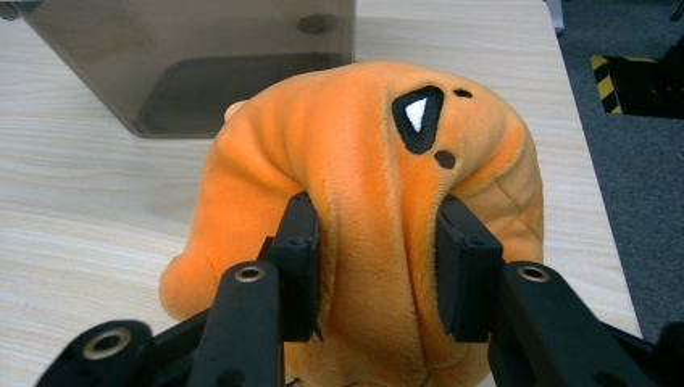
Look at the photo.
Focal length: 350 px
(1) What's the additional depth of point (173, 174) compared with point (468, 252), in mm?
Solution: 199 mm.
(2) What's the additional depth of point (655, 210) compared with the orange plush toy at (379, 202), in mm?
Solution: 840 mm.
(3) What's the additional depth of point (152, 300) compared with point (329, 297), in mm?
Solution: 118 mm.
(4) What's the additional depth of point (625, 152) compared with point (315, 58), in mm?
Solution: 813 mm.
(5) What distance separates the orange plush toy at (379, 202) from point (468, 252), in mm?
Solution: 24 mm.
